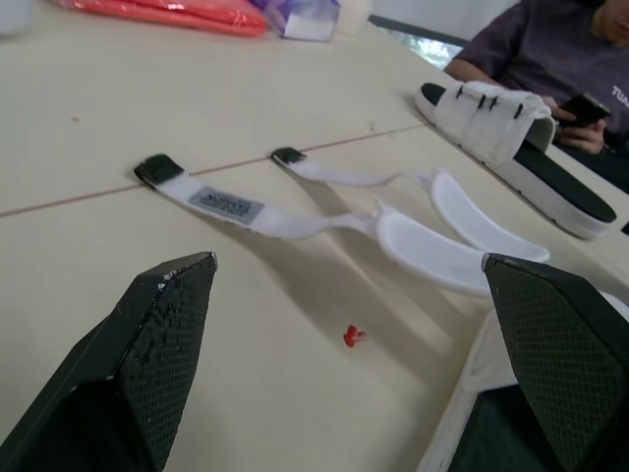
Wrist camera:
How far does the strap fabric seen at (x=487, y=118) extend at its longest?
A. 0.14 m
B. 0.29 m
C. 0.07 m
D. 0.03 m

A

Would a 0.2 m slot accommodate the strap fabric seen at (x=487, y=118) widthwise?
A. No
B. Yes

B

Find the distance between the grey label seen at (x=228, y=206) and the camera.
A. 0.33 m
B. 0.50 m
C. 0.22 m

C

